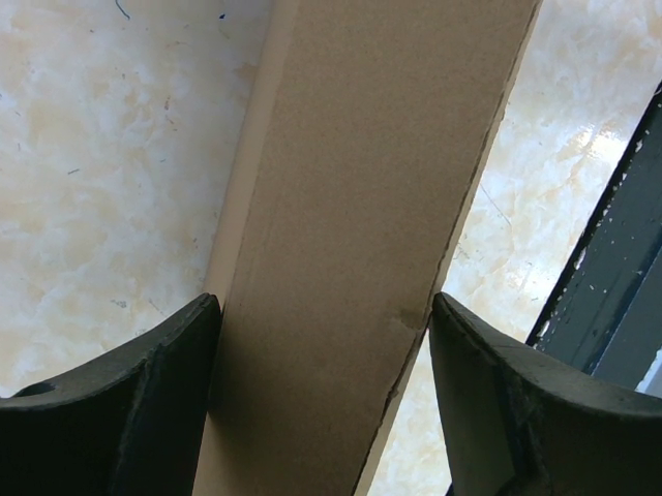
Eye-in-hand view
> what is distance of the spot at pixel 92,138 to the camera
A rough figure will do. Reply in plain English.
From the lens, the spot at pixel 92,138 is about 27 centimetres away.
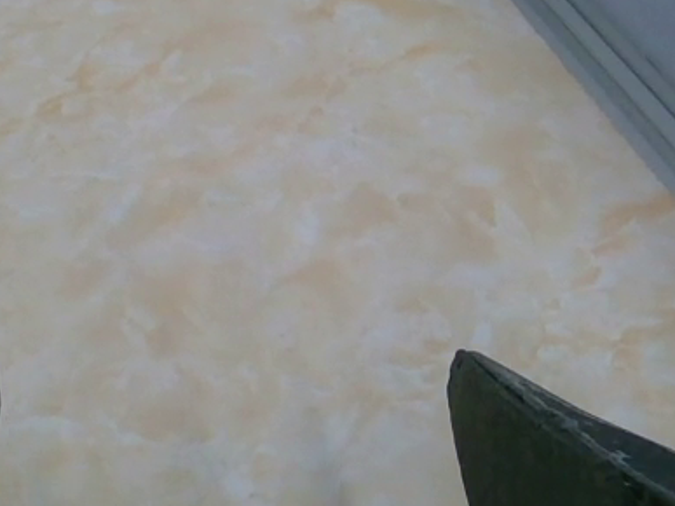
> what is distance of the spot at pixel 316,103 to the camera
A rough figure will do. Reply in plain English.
From the lens, the spot at pixel 316,103 is about 36 centimetres away.
